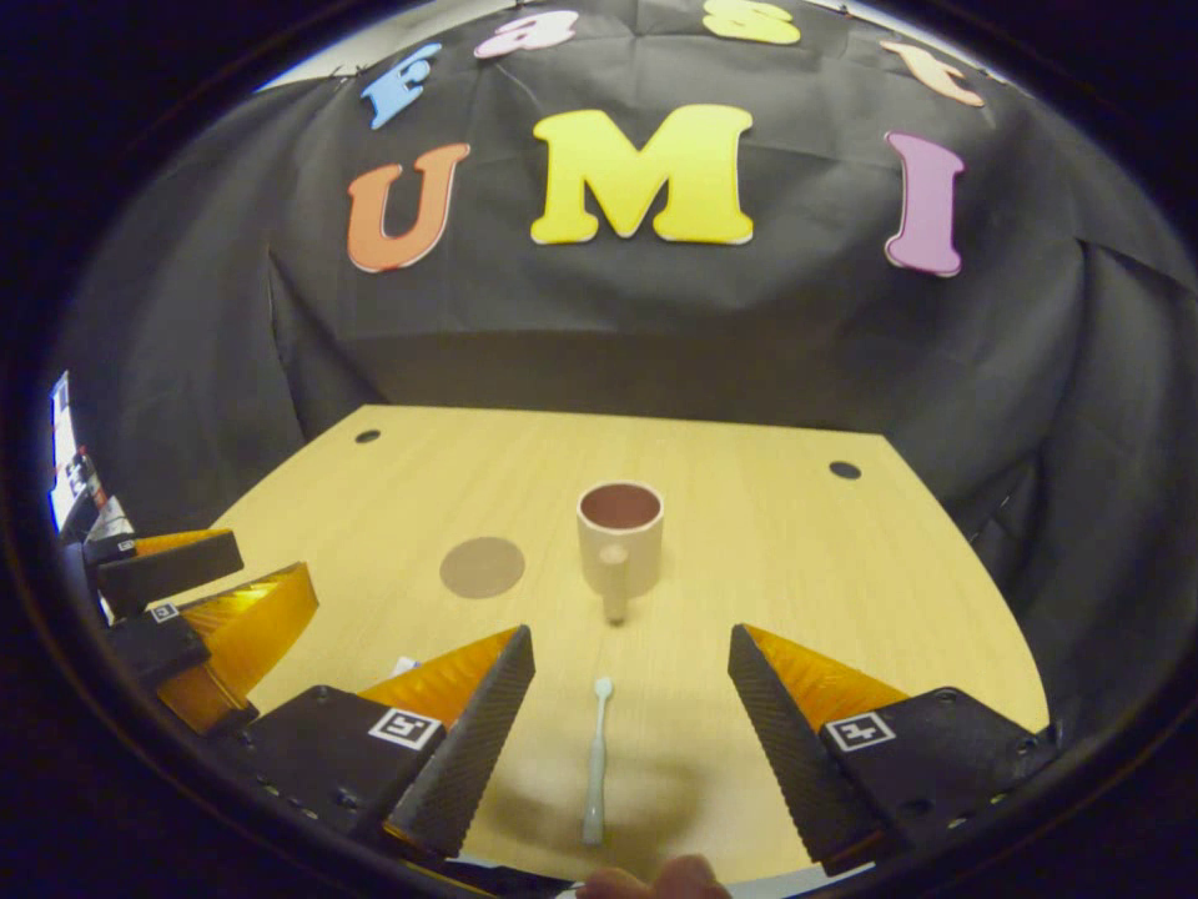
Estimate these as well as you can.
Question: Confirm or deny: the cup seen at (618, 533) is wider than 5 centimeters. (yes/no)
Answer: yes

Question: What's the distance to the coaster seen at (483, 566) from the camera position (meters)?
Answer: The estimated depth of the coaster seen at (483, 566) from the camera is 0.402 meters.

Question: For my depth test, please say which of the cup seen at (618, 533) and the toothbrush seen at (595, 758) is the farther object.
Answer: In terms of distance to the camera, between the cup seen at (618, 533) and the toothbrush seen at (595, 758) the larger belongs to the cup.

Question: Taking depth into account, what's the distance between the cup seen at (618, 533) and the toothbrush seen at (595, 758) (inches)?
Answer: In the real scene, the cup seen at (618, 533) and the toothbrush seen at (595, 758) are separated by 7.7 inches, point to point.

